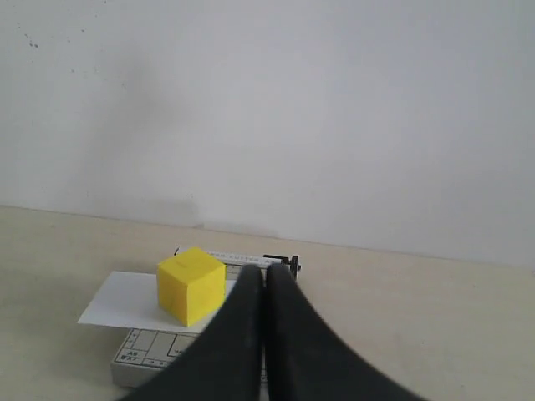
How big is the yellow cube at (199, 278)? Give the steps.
Actual size ≈ 9.7 cm
Edges: (160, 303), (223, 264)
Size in pixels = √((223 − 160)² + (303 − 264)²) = 74 px
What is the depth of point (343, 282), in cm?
65.7
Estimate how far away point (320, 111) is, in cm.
67.2
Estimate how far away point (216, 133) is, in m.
0.714
